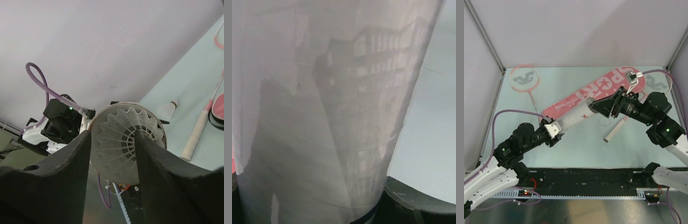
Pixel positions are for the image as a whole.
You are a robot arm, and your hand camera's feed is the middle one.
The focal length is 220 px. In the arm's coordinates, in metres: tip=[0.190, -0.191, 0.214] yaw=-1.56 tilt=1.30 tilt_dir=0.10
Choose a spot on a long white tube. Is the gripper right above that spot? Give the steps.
Long white tube: pixel (315, 112)
Spot straight below the gripper: (356, 198)
Offset right in the picture ≈ 0.034 m (measured in the arm's xy plane; from this camera angle, the point appears left of the landing spot)
Offset up in the picture ≈ -0.014 m (measured in the arm's xy plane; from this camera angle, the point appears above the landing spot)
Picture right, in the arm's axes = (cos(yaw), sin(yaw)) = (cos(-1.56), sin(-1.56)) = (0.011, -1.000)
Picture up, in the arm's axes = (-sin(yaw), cos(yaw)) = (1.000, 0.011)
Move = offset right × picture right + offset up × picture up = 0.034 × (0.011, -1.000) + (-0.014) × (1.000, 0.011) = (-0.014, -0.034) m
Target = tip + move = (0.190, -0.191) + (-0.014, -0.034) = (0.176, -0.225) m
Distance to move = √((-0.014)² + (-0.034)²) = 0.037 m
Lined up (within 0.02 m)? 0.037 ≥ 0.02, so no
